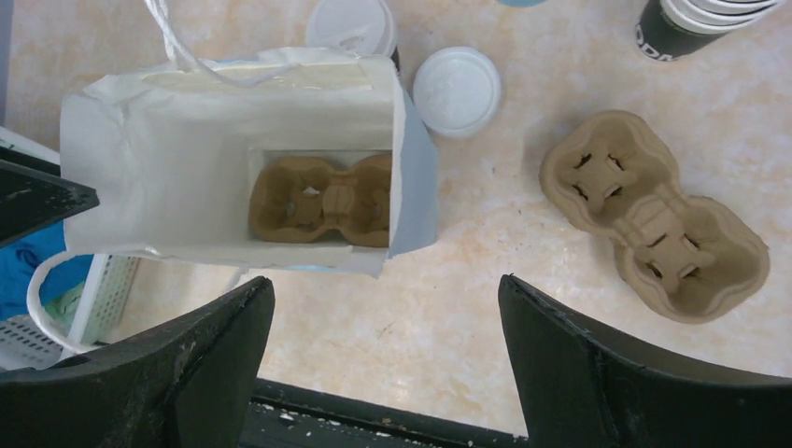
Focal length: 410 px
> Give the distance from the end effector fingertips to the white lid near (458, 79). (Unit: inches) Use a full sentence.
The white lid near (458, 79) lies roughly 13.6 inches from the fingertips.
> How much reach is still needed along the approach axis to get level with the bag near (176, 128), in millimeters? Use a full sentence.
Measured along the approach axis, the fingertips are short of the bag near (176, 128) by 192 millimeters.
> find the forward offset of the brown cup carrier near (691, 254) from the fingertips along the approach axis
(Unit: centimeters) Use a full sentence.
The approach depth from the fingertips to the brown cup carrier near (691, 254) is about 15.7 centimeters.
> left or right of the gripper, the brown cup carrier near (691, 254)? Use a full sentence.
With the gripper as reference, the brown cup carrier near (691, 254) sits to the right.
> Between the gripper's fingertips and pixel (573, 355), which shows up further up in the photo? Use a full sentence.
The gripper's fingertips are further up in the photo.
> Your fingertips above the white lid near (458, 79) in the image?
No.
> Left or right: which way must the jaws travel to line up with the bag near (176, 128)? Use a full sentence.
To line up with the bag near (176, 128), the gripper must shift left.
